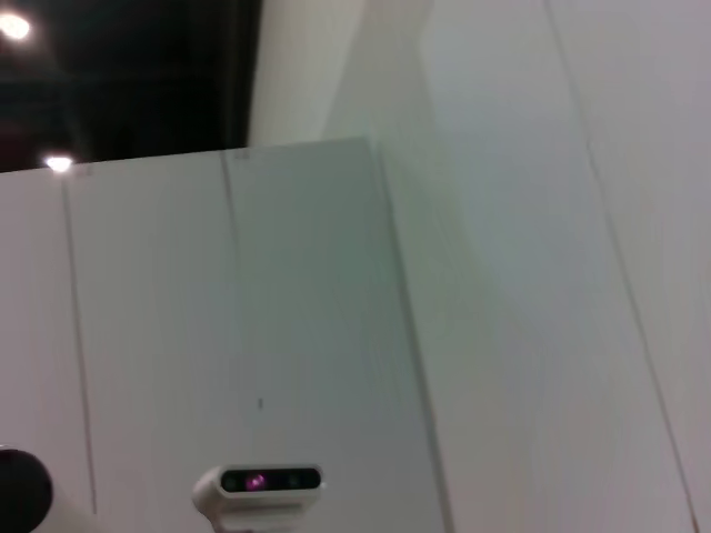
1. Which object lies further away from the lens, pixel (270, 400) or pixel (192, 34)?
pixel (192, 34)
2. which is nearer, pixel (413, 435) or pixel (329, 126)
pixel (413, 435)
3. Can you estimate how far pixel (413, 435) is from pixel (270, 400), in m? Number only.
0.35
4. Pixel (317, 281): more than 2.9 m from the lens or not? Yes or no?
No
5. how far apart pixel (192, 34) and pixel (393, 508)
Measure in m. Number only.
4.19
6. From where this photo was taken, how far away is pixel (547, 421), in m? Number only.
1.00
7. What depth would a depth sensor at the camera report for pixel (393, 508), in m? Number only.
1.55
